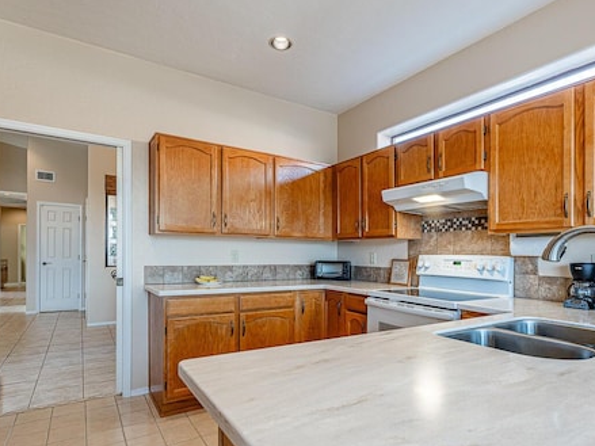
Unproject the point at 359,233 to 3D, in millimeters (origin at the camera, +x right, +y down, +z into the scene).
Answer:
(586, 107, 3429)

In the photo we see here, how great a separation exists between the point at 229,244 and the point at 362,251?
1344mm

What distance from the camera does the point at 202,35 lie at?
113 inches

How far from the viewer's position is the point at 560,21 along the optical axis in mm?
2282

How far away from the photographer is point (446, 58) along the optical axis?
9.87ft

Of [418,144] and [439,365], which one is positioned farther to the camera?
[418,144]

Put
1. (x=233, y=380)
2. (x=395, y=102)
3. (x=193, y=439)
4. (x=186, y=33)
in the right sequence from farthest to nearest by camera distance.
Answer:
(x=395, y=102) → (x=186, y=33) → (x=193, y=439) → (x=233, y=380)

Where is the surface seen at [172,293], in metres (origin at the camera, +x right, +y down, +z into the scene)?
(-0.86, 0.50, 2.64)

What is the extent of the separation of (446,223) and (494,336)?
1.69m

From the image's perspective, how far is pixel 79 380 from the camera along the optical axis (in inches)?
132

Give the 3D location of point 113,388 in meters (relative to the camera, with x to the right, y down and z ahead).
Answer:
(-1.52, 1.38, 3.14)

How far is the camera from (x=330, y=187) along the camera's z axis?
3.81m

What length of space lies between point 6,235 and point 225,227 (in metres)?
11.3

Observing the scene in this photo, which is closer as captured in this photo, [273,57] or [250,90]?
[273,57]

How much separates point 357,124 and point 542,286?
246 cm

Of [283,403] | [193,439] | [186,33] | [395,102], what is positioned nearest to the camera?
[283,403]

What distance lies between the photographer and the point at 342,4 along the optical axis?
96.1 inches

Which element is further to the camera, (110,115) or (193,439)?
(110,115)

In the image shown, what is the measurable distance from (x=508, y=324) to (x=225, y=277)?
251 centimetres

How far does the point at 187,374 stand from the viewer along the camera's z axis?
0.91 metres

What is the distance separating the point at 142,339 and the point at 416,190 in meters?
2.45

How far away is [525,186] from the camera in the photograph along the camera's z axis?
6.95 feet

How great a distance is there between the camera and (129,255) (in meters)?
3.08
